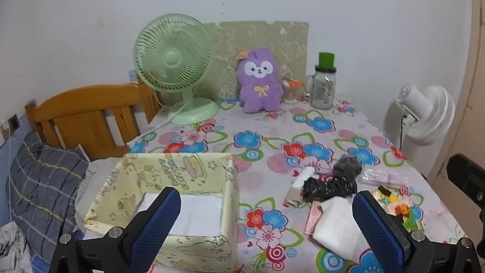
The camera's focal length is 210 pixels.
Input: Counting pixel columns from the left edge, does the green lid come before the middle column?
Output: No
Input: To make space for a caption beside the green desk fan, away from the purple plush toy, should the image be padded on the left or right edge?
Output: Left
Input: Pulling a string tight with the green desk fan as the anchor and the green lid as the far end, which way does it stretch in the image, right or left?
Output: Right
